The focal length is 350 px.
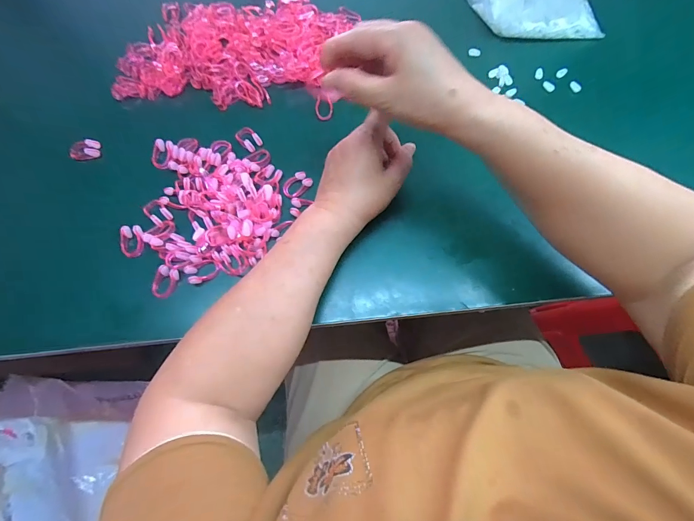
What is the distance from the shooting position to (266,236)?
393mm

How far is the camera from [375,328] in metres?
0.568

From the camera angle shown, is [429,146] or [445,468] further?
[429,146]

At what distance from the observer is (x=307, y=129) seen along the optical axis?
0.466m

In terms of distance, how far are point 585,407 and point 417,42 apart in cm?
27.7

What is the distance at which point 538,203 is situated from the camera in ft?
1.009

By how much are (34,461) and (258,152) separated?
0.591m

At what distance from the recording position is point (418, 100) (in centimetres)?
27.9

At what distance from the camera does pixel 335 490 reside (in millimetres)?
218

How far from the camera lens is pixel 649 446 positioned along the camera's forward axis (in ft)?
0.582

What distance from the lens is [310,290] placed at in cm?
32.9

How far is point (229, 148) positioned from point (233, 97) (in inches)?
3.19

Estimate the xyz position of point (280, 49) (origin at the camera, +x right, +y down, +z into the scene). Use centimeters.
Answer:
(-9.0, -28.6, 47.7)

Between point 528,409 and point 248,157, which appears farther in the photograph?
point 248,157

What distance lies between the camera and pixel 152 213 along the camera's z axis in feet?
1.337

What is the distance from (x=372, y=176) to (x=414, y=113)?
0.084 metres

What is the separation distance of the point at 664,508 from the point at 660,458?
2.5cm

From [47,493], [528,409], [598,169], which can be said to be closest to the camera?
[528,409]

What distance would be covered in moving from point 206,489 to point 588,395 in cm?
24.7

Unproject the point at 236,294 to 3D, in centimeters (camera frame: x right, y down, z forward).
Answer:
(-10.1, 3.1, 32.2)

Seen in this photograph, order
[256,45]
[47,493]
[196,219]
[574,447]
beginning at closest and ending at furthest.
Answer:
[574,447] < [196,219] < [256,45] < [47,493]

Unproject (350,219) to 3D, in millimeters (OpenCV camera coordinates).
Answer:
(4, -41, 354)

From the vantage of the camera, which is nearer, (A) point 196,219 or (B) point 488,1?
(A) point 196,219
